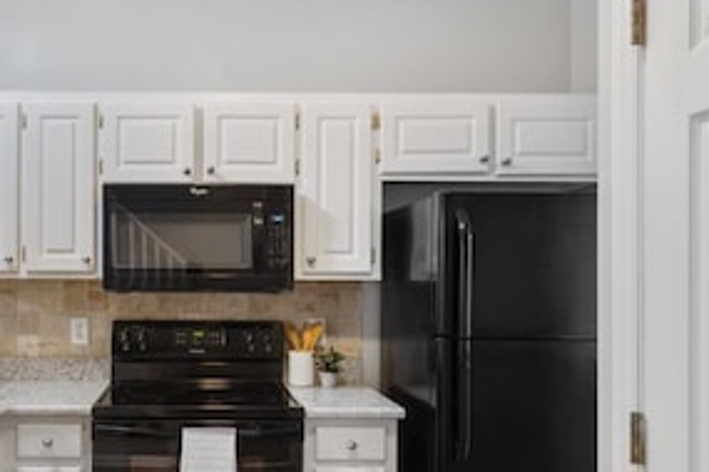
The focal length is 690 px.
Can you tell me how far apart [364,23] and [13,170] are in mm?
1691

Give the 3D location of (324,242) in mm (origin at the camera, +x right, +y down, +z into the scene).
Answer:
(-140, 31, 2777)

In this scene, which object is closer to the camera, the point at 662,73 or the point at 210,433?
the point at 662,73

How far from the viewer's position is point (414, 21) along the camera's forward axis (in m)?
3.34

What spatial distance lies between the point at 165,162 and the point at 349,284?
98 centimetres

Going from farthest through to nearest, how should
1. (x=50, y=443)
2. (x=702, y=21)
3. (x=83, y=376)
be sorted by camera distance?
(x=83, y=376), (x=50, y=443), (x=702, y=21)

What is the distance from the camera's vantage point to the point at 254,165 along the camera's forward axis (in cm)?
272

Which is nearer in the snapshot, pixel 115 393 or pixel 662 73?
pixel 662 73

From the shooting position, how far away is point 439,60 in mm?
3358

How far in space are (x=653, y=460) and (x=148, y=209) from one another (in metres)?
1.89

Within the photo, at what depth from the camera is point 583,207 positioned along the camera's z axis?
8.26 ft

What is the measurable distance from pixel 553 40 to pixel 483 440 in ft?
6.38

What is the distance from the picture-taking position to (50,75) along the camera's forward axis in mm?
2920

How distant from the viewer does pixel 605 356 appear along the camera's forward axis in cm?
135

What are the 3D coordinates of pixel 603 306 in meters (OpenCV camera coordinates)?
(0.42, 0.13, 1.35)

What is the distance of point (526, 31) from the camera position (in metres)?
3.46

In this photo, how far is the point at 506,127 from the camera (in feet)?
9.73

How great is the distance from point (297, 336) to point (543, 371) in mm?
1016

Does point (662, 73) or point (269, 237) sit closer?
point (662, 73)

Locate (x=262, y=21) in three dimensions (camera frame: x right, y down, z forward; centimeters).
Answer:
(-44, -96, 317)

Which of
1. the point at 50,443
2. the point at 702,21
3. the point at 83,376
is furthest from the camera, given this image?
the point at 83,376

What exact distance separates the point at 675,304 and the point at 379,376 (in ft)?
6.61

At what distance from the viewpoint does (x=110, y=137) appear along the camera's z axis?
8.52 feet
